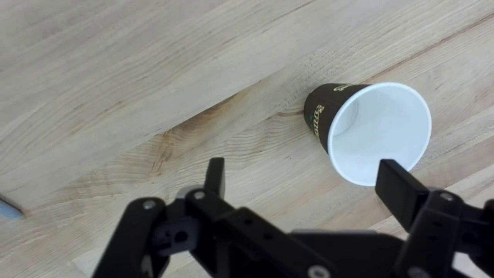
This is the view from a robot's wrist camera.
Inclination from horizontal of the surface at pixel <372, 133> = 87°
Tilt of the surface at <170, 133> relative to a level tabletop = 0°
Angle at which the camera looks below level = 70°
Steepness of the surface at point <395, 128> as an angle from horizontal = 89°
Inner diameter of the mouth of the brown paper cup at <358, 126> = 8.2 centimeters
